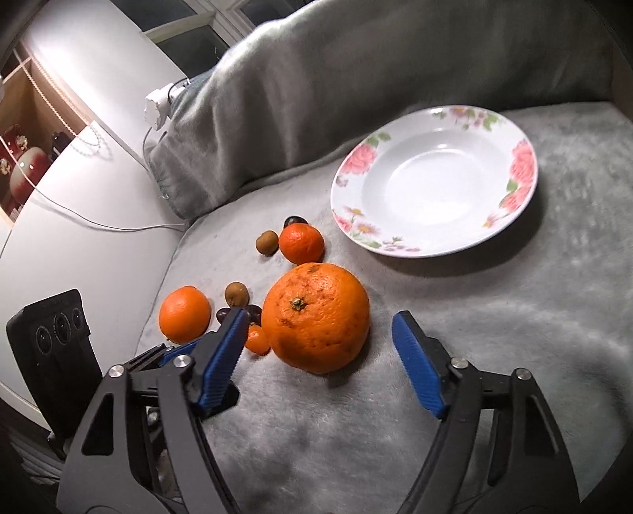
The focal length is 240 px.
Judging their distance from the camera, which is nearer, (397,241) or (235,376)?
(397,241)

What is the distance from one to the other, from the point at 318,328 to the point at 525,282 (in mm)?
126

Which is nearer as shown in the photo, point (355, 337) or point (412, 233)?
point (355, 337)

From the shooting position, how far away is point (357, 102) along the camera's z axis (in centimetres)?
24.4

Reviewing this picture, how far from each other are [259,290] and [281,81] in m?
0.244

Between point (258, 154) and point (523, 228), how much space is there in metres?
0.352

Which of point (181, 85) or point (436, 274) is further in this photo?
point (181, 85)

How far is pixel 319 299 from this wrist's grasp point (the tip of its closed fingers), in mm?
10

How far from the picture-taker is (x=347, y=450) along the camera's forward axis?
0.108 meters

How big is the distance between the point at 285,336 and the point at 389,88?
0.866 feet

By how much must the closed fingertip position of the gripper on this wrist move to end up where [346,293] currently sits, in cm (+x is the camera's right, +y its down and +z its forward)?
(1.5, -1.2, 0.5)

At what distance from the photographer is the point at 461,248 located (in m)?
0.116

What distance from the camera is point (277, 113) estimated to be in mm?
285

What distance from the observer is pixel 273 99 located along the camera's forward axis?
10.51 inches

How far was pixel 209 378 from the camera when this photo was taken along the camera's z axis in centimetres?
6.7

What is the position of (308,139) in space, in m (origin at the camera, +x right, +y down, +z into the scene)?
(-0.013, -0.149, 0.307)

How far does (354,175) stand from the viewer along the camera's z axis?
0.224 metres

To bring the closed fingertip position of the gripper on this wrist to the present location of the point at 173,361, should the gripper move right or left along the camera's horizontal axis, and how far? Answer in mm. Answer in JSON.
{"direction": "left", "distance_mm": 53}

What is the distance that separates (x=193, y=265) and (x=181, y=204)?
15.2 centimetres

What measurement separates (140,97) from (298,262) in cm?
62.2

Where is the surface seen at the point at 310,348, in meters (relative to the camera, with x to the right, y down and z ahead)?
(-0.004, 0.054, 0.126)

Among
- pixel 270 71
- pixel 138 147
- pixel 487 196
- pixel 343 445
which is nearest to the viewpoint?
pixel 343 445

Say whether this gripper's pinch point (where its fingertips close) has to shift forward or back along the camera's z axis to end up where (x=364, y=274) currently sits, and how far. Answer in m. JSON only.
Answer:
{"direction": "forward", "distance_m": 0.053}

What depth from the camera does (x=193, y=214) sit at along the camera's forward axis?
1.555 feet

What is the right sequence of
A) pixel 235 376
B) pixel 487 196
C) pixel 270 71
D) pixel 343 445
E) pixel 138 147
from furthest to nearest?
pixel 138 147 > pixel 270 71 > pixel 235 376 > pixel 487 196 > pixel 343 445

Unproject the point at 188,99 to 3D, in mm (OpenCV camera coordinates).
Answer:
(-195, -227, 278)

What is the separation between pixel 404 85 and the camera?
0.212 metres
